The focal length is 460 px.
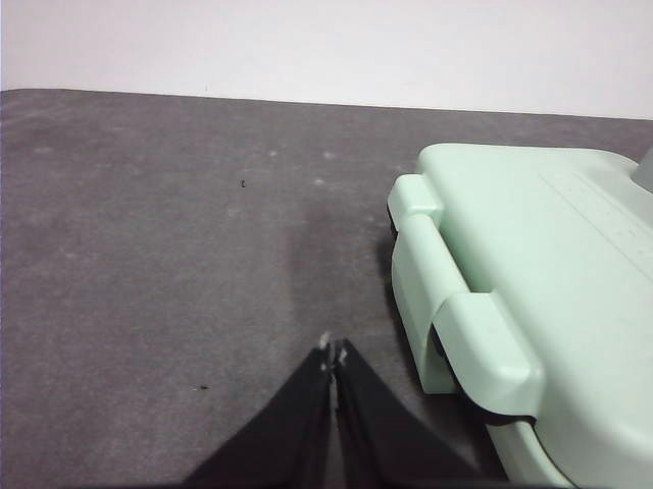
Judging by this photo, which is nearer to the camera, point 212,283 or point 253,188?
point 212,283

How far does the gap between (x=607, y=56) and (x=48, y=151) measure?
767 mm

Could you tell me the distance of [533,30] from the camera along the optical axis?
674 millimetres

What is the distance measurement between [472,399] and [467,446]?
0.227 feet

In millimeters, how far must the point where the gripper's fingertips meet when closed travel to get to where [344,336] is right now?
172

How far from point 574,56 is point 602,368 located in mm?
682

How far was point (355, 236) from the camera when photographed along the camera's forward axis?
389mm

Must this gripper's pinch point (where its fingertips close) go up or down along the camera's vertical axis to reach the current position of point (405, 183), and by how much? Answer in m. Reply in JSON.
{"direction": "up", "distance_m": 0.070}

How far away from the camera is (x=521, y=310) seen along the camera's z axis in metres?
0.194

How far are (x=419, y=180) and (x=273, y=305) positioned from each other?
0.128m

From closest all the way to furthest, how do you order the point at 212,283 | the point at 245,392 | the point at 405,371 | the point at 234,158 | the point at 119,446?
the point at 119,446, the point at 245,392, the point at 405,371, the point at 212,283, the point at 234,158

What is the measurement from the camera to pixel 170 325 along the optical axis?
288 millimetres

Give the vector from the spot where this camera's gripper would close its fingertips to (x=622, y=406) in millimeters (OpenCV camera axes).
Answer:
(93, 23, 29)

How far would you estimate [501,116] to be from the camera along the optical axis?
0.700 m

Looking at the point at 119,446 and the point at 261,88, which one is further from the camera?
the point at 261,88

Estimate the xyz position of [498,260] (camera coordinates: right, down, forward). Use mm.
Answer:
(78, 7, 222)

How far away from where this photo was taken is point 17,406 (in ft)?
0.766

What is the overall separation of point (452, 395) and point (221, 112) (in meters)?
0.495

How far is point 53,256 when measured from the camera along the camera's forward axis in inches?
13.17

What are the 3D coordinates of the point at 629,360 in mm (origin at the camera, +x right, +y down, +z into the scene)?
(107, 42, 169)

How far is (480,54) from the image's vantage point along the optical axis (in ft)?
2.249

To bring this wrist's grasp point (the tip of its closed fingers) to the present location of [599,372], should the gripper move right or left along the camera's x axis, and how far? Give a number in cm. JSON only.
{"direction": "right", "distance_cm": 9.2}

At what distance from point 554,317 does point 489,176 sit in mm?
133

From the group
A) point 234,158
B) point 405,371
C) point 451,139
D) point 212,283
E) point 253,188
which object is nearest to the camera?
point 405,371

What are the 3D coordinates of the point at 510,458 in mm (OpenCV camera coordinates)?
(73, 88, 192)

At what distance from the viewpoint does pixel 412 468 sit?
68 millimetres

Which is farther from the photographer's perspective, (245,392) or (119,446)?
(245,392)
